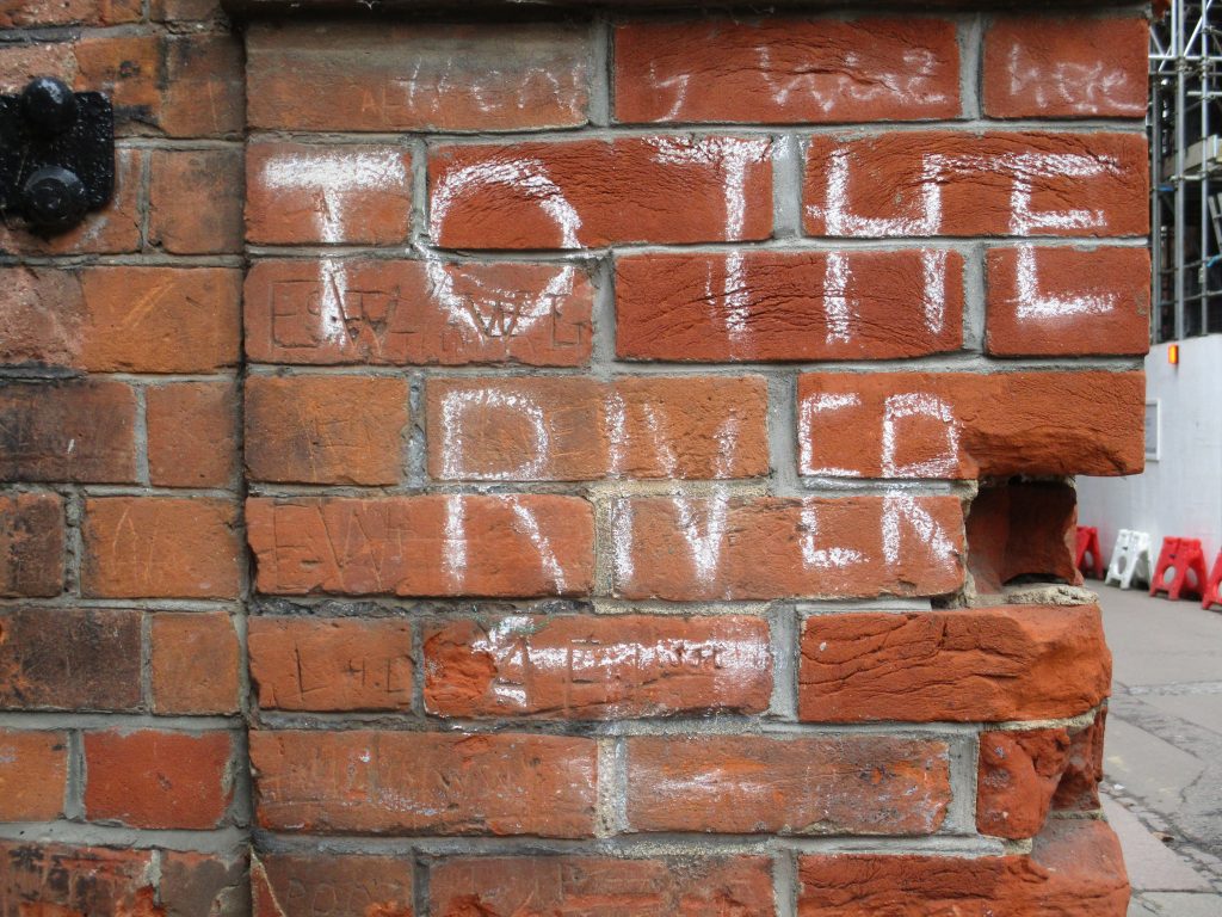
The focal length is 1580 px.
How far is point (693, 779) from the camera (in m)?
1.012
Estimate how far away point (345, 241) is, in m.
1.020
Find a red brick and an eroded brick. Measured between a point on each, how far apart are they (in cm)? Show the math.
Red brick: pixel (969, 423), depth ~ 100.8 cm
Eroded brick: pixel (424, 782), depth ~ 101.6 cm
Difference across the image ~ 41.9 cm
Depth difference = 101.6 - 100.8 = 0.8 cm
Total distance = sqrt(difference across the image**2 + depth difference**2) = sqrt(41.9**2 + 0.8**2) = 41.9 cm
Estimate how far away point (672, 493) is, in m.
1.011
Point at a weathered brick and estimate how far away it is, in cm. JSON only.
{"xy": [417, 312], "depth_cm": 101.6}
